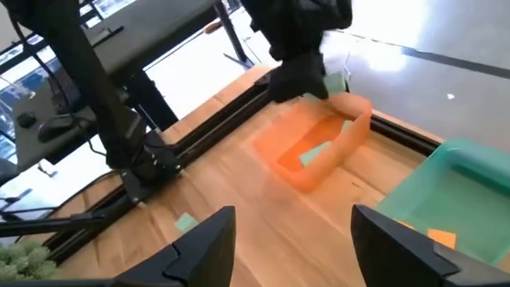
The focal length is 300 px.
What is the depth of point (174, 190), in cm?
62.4
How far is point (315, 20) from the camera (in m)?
0.360
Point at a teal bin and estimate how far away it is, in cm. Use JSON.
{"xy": [476, 194], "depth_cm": 40.1}
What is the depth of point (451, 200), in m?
0.409
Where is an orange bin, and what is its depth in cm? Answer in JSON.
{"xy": [309, 127], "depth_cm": 60.3}
